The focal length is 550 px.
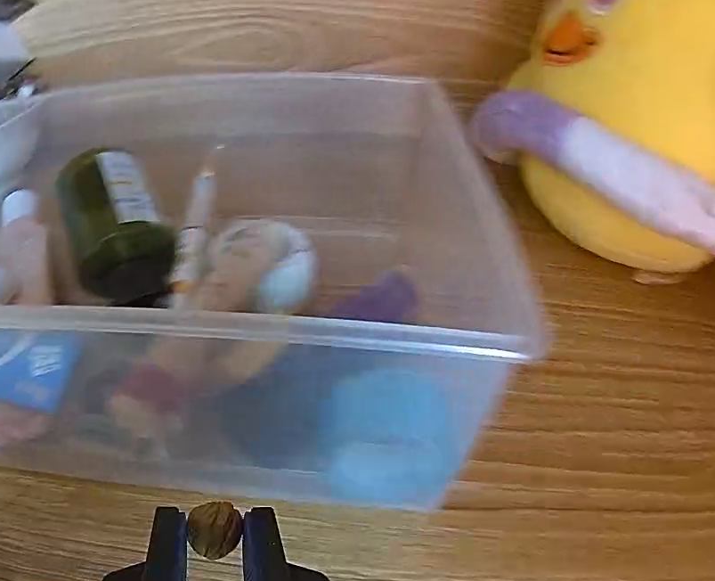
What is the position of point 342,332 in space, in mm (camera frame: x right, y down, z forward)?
(-3, 8, 102)

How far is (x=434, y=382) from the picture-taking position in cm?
11.0

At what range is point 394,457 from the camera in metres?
0.132

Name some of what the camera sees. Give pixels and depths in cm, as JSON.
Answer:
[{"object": "small brown nut-like bead", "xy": [215, 529], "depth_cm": 11.5}]

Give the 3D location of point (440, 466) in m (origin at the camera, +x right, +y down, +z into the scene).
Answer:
(0.022, 0.043, 0.135)

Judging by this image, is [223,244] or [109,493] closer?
[109,493]

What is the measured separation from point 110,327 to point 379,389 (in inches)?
2.21

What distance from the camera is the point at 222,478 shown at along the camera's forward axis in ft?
0.471

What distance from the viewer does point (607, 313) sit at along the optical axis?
0.759 ft

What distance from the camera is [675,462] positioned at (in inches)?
6.78

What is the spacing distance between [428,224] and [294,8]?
0.540ft

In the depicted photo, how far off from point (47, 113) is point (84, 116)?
0.75 inches

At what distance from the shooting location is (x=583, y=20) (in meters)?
0.204

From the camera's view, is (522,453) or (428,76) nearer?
(522,453)

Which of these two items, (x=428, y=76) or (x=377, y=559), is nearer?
(x=377, y=559)

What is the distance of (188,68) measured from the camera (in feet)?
1.045

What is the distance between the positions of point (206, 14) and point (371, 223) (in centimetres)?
16.9

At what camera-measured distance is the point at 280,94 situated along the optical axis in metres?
0.224
